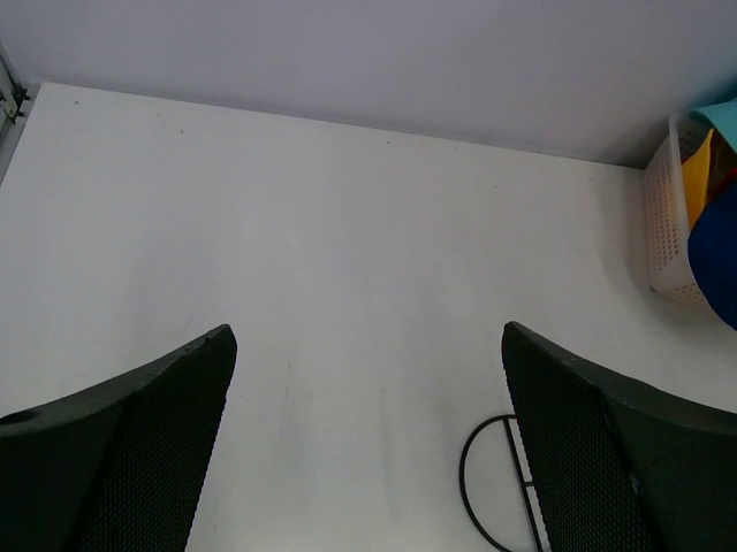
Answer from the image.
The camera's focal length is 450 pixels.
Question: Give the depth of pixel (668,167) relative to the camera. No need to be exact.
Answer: 71 cm

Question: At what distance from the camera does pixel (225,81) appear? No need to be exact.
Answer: 60 cm

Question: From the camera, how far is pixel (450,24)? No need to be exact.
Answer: 56 cm

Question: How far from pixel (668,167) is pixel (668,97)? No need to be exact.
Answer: 11 cm

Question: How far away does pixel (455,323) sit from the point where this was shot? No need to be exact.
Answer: 56 cm

